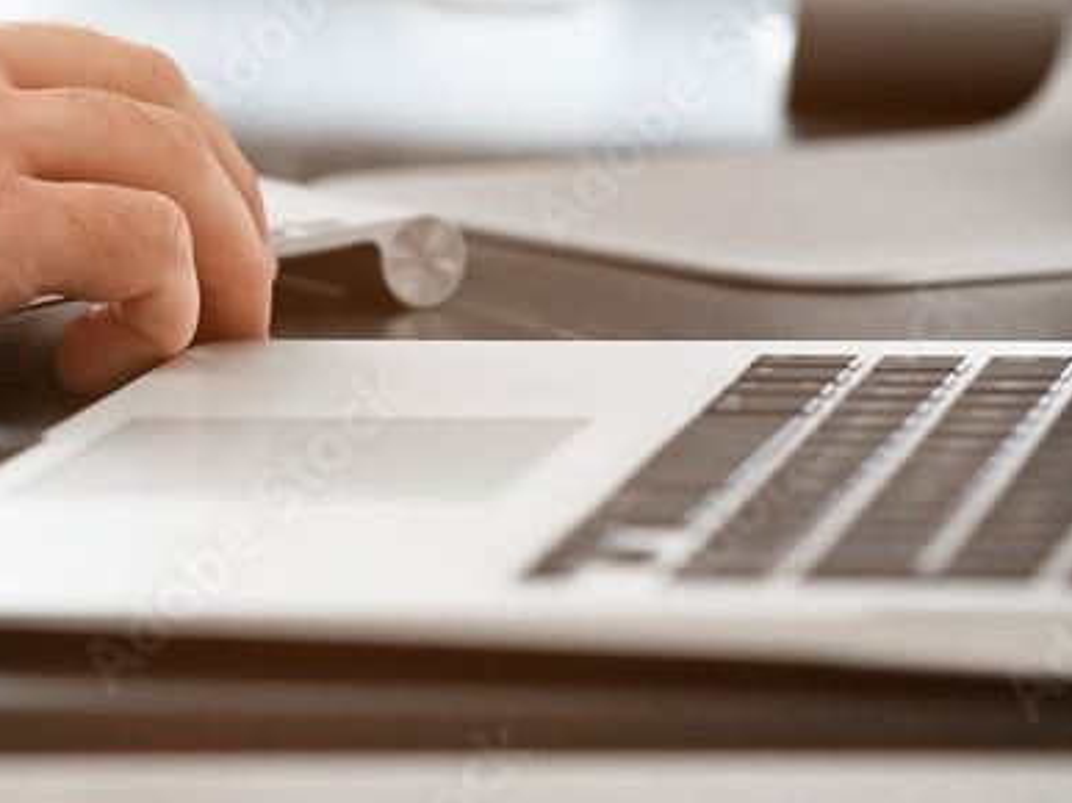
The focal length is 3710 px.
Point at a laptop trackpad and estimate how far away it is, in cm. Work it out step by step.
Position in the image: (311, 458)
Edge pixels: (23, 491), (583, 425)
Apparent span = √((583 - 23)² + (491 - 425)²) = 564 px
True span ≈ 7.9 cm
Distance from the camera = focal length · true span / apparent span = 3710 · 7.9 / 564 = 52.0 cm
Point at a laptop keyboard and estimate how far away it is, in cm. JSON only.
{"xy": [981, 472], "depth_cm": 48.9}
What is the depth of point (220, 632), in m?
0.455
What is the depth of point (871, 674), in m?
0.451
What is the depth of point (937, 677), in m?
0.450
